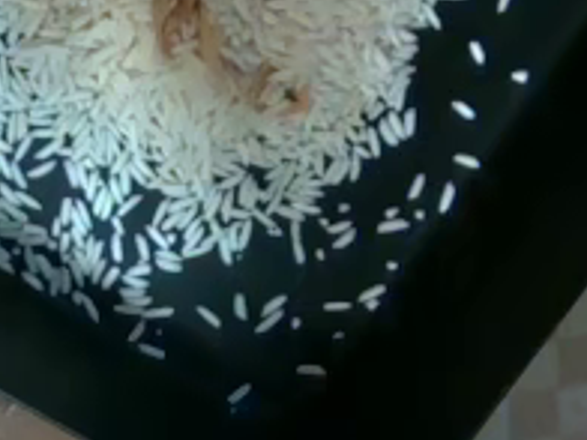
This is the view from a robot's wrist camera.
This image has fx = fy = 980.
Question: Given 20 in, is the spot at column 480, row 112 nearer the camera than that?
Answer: yes

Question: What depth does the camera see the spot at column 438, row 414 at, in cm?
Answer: 20.8 cm

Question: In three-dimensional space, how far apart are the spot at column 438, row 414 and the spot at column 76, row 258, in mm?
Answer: 80 mm

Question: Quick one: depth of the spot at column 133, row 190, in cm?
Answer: 20.4 cm

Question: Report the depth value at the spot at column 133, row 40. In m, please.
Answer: 0.192 m

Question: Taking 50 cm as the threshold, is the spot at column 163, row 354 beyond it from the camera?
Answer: no

